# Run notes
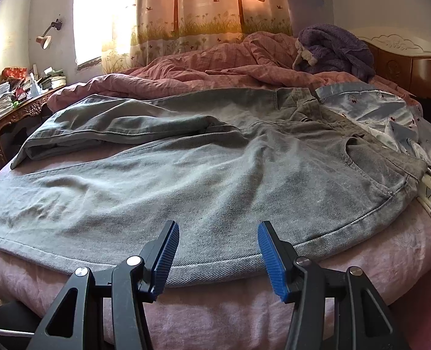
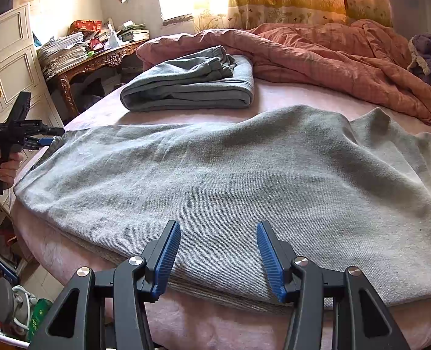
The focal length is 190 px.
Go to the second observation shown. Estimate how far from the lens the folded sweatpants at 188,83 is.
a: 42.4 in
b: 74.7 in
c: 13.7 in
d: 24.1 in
c
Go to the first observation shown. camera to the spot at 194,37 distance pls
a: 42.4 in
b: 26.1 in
a
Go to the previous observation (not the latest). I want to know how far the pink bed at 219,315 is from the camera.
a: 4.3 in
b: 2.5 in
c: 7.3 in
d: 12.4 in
a
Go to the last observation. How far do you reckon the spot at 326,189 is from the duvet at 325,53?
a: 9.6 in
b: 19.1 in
b
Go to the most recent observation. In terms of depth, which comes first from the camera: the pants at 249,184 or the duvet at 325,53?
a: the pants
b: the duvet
a
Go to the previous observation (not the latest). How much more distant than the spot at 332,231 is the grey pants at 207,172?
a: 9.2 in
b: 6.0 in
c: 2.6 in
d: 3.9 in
d
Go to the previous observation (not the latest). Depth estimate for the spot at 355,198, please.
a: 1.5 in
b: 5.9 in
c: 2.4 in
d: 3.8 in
b
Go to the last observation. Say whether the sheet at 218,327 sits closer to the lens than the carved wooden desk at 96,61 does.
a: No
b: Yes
b
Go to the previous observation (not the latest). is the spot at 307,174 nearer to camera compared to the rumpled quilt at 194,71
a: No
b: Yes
b
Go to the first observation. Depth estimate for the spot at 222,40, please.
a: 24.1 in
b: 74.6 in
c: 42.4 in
c
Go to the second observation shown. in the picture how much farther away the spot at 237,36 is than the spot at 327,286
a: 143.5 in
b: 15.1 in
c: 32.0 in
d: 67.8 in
b
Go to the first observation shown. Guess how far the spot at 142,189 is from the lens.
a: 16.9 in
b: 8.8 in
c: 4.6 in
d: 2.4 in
b
